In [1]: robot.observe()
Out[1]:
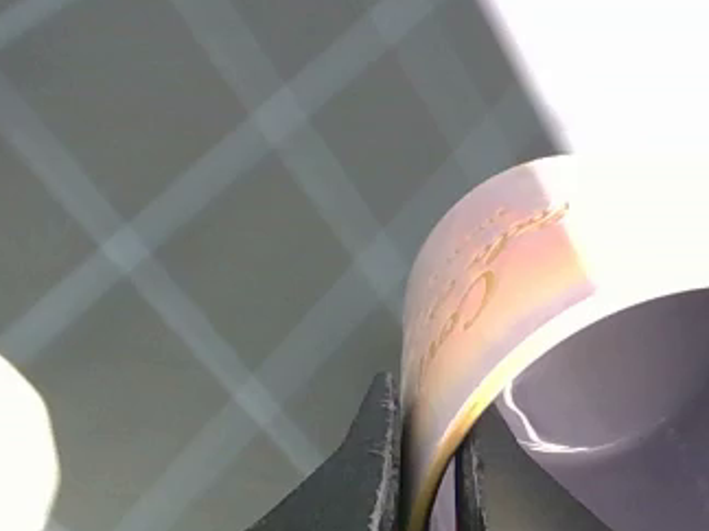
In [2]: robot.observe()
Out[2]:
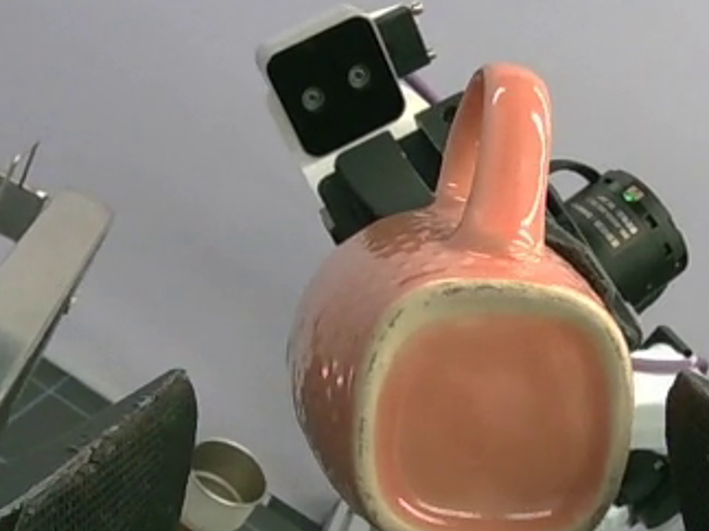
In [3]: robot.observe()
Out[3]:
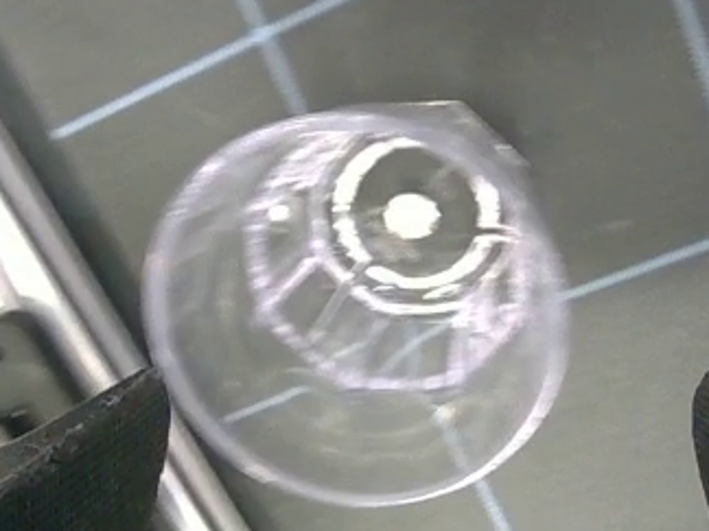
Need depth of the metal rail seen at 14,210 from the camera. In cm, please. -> 28.1 cm
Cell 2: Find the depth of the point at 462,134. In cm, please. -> 17.9 cm
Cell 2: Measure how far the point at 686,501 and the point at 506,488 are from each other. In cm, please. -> 3.1 cm
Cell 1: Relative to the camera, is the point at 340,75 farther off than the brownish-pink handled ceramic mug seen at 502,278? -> Yes
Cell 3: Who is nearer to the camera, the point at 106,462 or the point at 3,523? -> The point at 3,523
